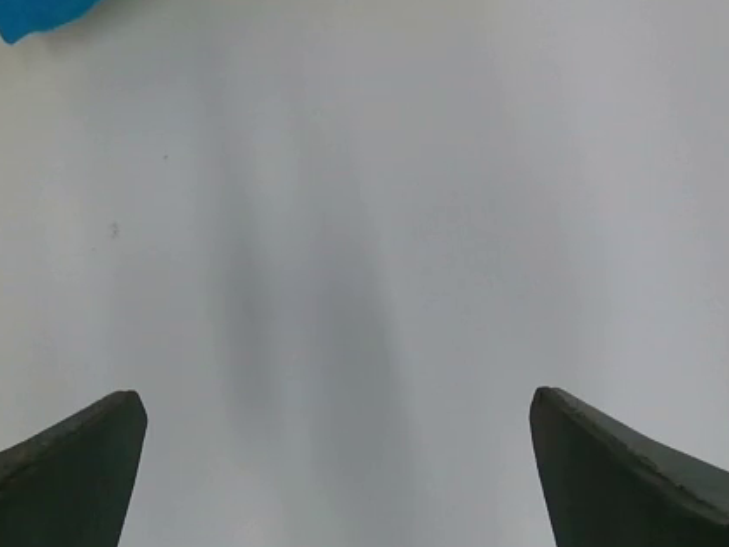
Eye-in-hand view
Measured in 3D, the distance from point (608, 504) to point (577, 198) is 17.8 centimetres.
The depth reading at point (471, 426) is 27.2 centimetres.
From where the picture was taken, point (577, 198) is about 26.7 centimetres away.
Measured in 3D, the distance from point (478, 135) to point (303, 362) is 11.8 centimetres.
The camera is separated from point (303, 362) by 29.1 centimetres.
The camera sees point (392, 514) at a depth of 27.7 centimetres.
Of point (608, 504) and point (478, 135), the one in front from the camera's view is point (608, 504).
